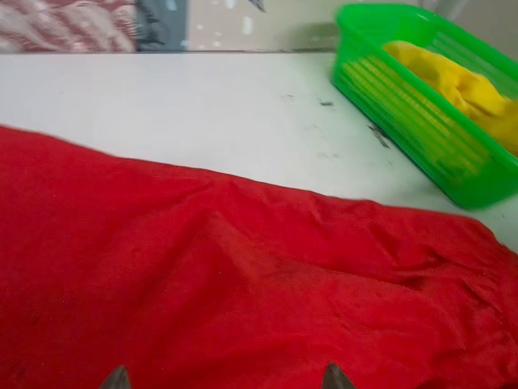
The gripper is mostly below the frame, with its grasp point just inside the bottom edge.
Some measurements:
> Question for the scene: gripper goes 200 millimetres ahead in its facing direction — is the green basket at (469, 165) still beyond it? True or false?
true
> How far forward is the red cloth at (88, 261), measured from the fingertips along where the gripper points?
I'd say 153 millimetres.
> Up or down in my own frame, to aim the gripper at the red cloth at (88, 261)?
For pointing at the red cloth at (88, 261), the required vertical shift in the gripper's own frame is down.
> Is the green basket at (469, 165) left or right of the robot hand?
Right, as far as I can tell.
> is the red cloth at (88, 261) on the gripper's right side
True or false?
false
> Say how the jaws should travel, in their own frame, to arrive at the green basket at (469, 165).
It's 303 millimetres right, 46 millimetres down and 288 millimetres forward in the gripper's frame.
